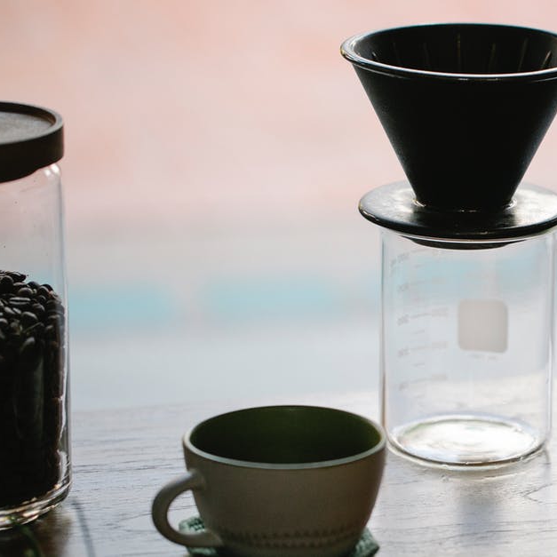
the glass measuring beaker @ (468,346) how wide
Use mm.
83 millimeters
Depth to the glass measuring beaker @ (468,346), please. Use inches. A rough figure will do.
36 inches
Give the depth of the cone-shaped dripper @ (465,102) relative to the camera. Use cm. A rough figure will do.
81 centimeters
